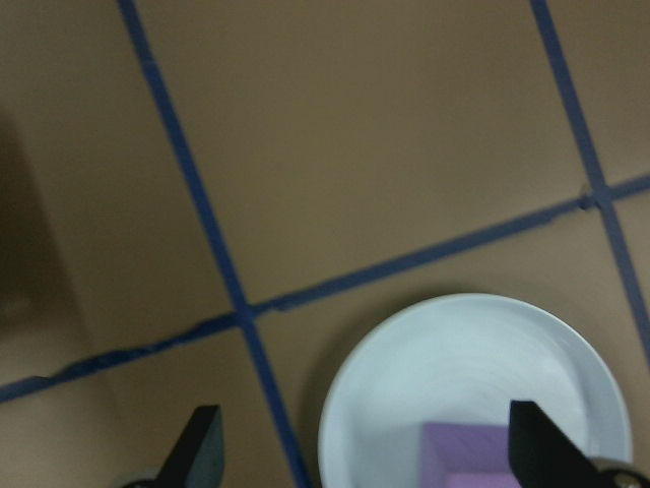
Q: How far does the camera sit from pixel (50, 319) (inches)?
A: 11.6
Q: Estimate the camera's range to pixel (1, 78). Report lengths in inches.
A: 11.4
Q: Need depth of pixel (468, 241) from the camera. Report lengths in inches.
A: 11.6
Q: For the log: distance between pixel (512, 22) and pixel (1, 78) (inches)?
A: 12.5
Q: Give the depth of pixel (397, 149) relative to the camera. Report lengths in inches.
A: 11.5
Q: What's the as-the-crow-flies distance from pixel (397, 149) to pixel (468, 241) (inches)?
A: 2.9
